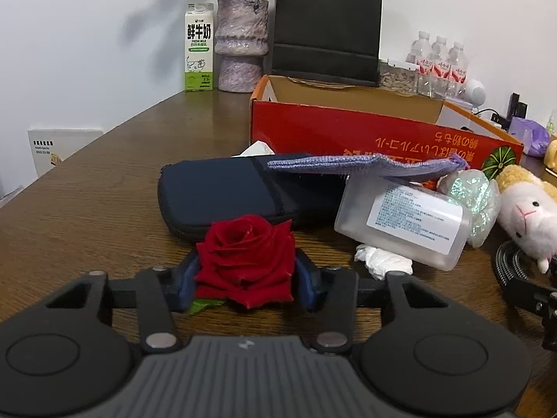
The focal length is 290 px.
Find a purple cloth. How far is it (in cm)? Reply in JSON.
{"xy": [363, 162], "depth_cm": 14.7}
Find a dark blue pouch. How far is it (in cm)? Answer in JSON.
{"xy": [226, 192], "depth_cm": 19.6}
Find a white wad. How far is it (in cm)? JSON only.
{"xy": [383, 260], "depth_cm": 15.4}
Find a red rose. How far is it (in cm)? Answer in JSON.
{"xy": [248, 260], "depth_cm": 13.3}
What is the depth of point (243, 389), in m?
0.045
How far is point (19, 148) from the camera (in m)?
1.043
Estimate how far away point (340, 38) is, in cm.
60.8
